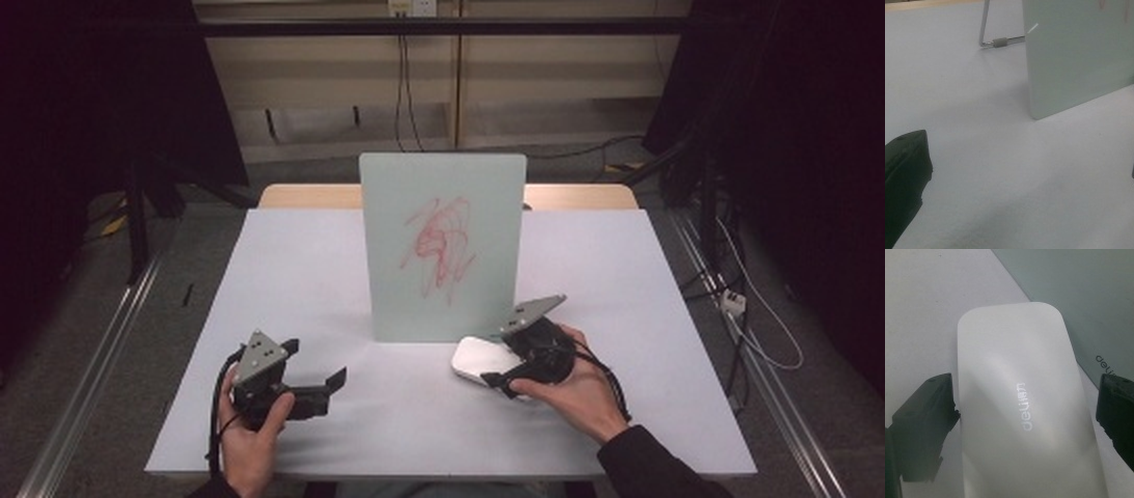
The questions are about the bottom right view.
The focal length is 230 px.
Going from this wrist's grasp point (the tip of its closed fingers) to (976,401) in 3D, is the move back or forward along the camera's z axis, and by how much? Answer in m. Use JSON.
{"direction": "back", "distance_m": 0.025}

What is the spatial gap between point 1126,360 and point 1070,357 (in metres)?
0.030

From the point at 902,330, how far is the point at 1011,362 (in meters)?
0.097

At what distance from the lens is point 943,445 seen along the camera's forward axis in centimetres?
12.9

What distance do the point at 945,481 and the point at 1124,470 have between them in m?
0.098

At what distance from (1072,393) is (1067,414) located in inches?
0.45

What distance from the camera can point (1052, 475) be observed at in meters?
0.078

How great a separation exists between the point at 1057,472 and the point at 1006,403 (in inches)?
1.20

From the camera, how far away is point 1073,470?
0.260 feet

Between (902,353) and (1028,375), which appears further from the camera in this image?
(902,353)

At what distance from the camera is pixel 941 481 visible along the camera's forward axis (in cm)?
12.3

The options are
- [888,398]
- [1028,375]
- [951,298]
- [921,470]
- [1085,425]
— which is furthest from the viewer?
[951,298]

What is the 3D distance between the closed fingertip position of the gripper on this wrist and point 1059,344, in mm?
31

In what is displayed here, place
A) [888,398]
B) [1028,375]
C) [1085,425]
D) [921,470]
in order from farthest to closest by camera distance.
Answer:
[888,398] → [1028,375] → [1085,425] → [921,470]

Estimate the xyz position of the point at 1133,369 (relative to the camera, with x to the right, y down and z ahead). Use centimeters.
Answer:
(6.4, -0.2, 11.8)

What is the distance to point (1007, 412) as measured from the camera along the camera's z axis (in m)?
0.086

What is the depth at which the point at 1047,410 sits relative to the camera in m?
0.093

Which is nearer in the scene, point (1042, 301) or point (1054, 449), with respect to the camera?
point (1054, 449)

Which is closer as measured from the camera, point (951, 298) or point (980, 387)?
point (980, 387)

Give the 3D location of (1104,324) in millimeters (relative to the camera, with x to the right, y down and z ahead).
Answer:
(52, -27, 124)

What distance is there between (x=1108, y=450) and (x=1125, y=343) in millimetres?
60

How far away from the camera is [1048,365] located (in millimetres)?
115

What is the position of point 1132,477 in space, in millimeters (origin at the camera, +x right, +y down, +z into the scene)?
(67, 57, 123)

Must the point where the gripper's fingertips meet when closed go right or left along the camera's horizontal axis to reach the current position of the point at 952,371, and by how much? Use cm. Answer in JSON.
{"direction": "left", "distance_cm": 4.3}

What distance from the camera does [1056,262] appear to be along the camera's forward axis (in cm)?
13.7

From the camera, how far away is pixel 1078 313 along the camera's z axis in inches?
5.33

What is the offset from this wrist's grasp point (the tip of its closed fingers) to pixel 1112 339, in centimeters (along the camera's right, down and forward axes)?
(4.9, -2.5, 1.0)
